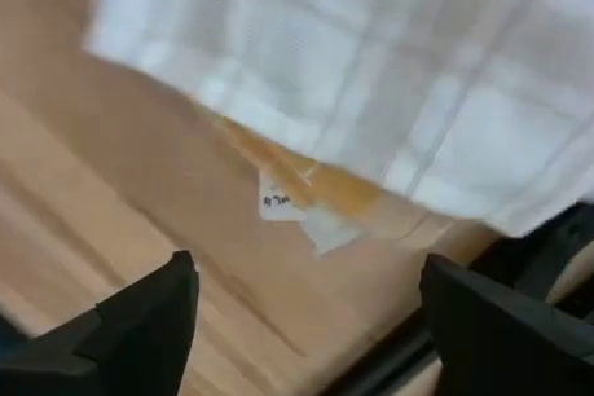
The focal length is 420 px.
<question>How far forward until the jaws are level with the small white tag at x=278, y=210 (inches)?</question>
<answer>5.1 inches</answer>
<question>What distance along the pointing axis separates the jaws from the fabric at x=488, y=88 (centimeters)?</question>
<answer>5.1 centimeters</answer>
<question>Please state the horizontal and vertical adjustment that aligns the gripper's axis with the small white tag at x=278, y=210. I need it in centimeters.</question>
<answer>1.4 centimeters left, 3.1 centimeters down</answer>
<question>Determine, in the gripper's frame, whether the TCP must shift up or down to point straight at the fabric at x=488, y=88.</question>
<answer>up</answer>
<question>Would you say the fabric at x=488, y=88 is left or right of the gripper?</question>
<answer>right</answer>
